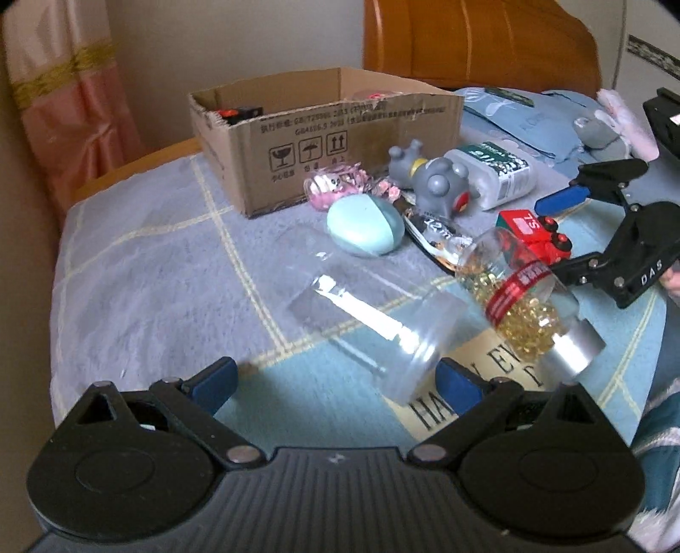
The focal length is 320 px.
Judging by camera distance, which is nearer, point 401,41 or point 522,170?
point 522,170

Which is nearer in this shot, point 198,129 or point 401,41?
point 198,129

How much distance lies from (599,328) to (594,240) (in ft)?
0.402

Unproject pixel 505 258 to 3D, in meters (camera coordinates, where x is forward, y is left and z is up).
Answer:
(0.152, -0.090, 0.014)

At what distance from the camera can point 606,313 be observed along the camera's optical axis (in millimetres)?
173

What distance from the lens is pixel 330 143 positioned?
0.234 meters

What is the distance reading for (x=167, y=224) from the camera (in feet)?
0.762

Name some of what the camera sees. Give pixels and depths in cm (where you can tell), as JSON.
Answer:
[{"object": "mint oval case", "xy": [366, 225], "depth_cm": 20.2}, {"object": "clear plastic jar", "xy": [379, 328]}, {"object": "wooden headboard", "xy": [480, 43], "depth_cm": 77.8}, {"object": "pink packet", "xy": [336, 187], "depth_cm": 23.5}, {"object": "cardboard box", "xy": [323, 131], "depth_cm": 22.3}]

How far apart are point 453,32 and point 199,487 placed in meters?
1.164

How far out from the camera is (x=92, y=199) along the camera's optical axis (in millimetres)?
280

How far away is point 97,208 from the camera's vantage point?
0.262 metres

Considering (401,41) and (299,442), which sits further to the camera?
(401,41)

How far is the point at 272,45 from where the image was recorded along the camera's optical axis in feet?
2.369

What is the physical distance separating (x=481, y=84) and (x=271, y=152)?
107.9cm

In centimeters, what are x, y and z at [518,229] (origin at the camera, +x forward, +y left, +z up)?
(19.4, -12.8, 3.9)

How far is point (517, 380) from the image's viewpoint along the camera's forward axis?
14.5 cm

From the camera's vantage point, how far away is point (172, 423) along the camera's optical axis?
73 millimetres

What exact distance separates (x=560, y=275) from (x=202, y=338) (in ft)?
0.727
